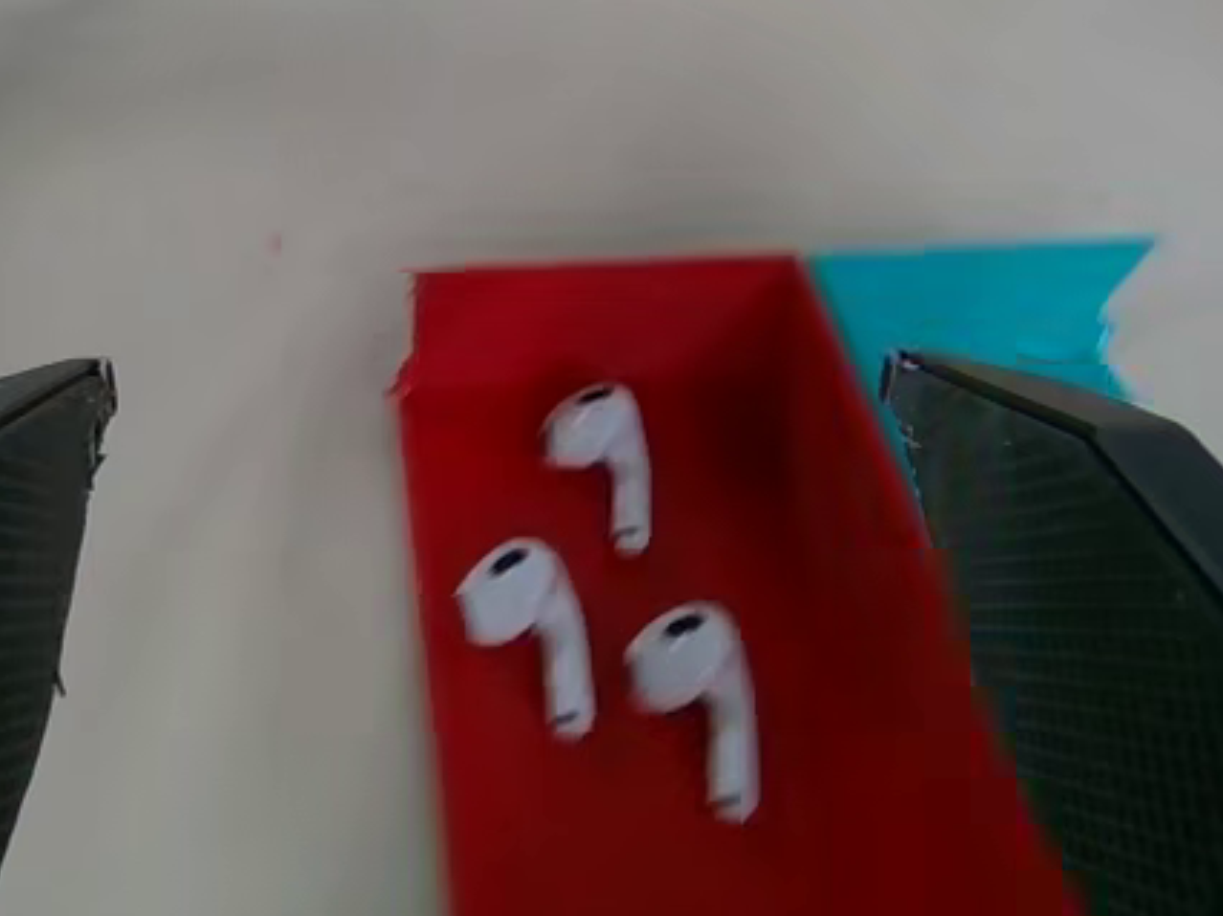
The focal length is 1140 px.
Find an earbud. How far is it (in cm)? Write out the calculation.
Location: (518, 590)
Opposite edges: (491, 552), (582, 734)
Size in the image = sqrt((582 - 491)**2 + (734 - 552)**2) = 203 px
Actual size ~ 3.1 cm
Depth = focal length * actual size / size in the image = 1140 * 3.1 / 203 = 17.4 cm
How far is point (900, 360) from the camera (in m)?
0.10
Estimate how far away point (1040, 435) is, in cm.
8.0
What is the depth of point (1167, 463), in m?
0.07
